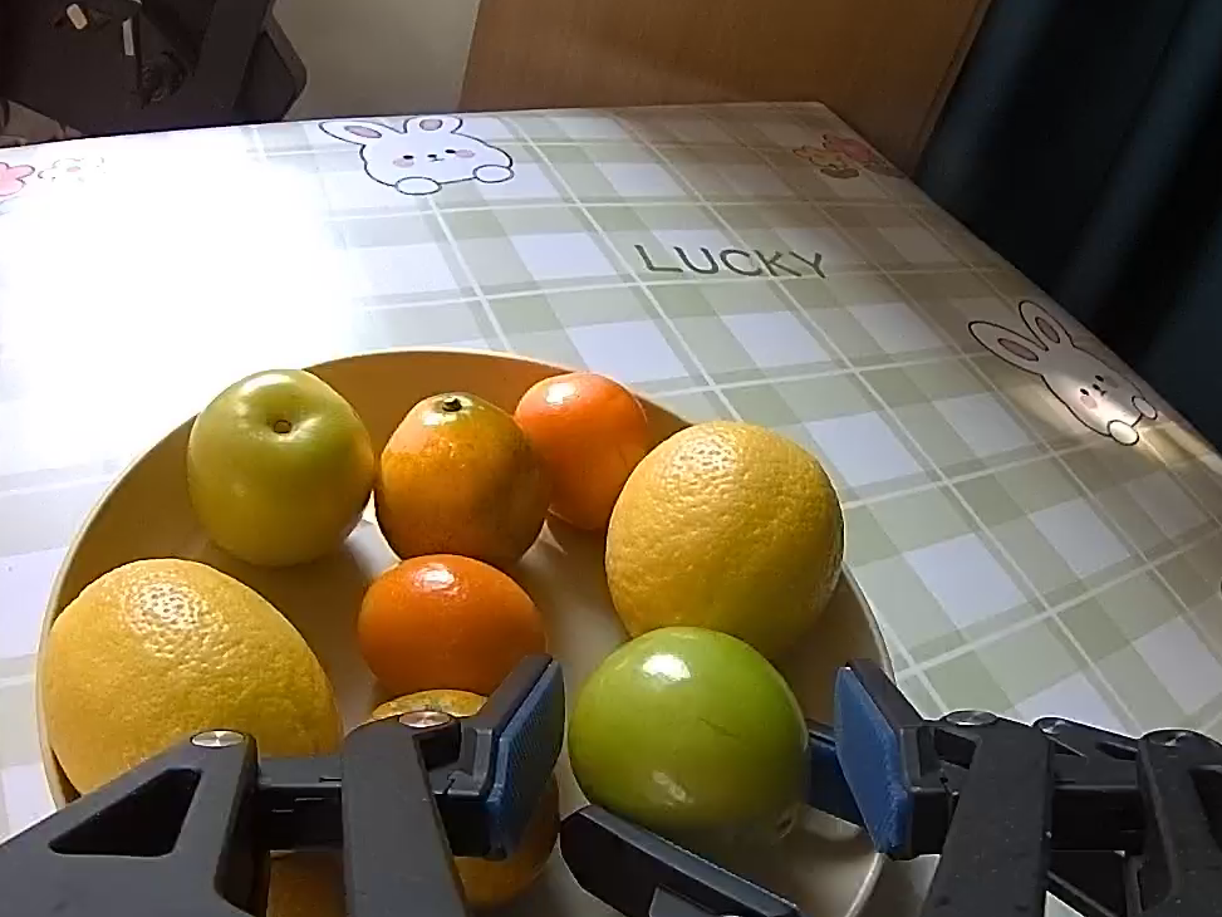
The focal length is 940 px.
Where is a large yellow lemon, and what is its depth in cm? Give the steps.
Pixel: (724, 528)
Endpoints: (611, 517), (841, 552)
Size in pixels = √((841 - 611)² + (552 - 517)²) = 233 px
Real size ≈ 5.3 cm
Distance = focal length · real size / size in pixels = 940 · 5.3 / 233 = 21.4 cm
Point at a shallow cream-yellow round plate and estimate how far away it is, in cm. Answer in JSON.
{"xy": [828, 868], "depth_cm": 18.2}
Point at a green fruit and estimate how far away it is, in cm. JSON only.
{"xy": [276, 460], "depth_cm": 19.0}
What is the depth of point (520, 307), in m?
0.325
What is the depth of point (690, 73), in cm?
57.3
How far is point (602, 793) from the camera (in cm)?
15.6
